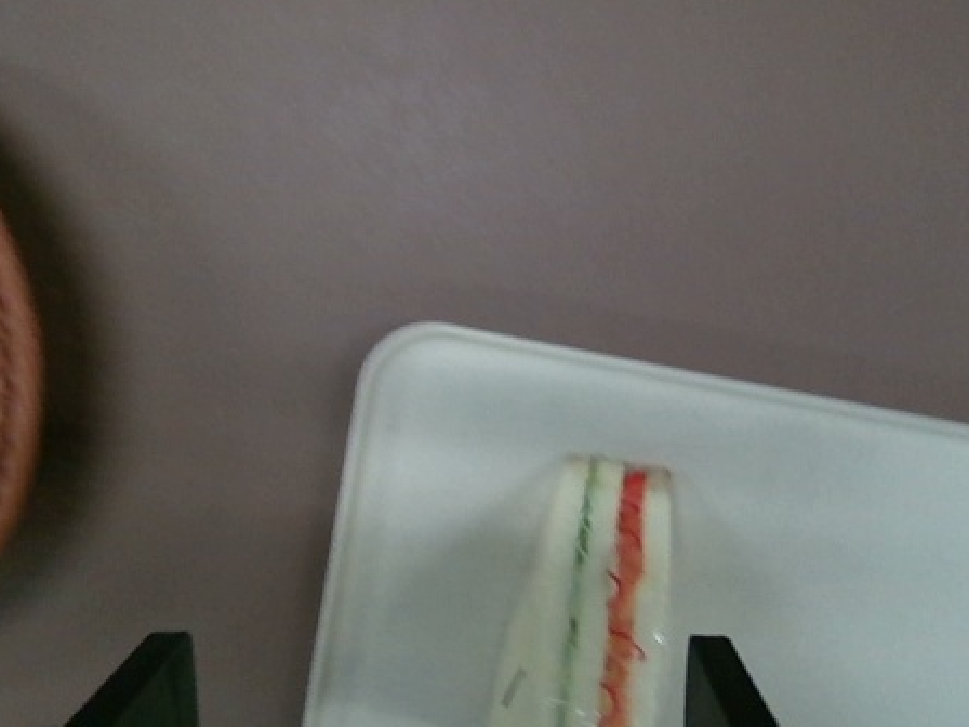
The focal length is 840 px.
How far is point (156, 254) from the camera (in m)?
0.368
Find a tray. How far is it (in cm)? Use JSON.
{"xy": [935, 559], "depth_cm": 38.3}
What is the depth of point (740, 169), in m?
0.360
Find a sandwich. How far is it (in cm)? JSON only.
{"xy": [595, 643], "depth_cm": 32.5}
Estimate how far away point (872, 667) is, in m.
0.392
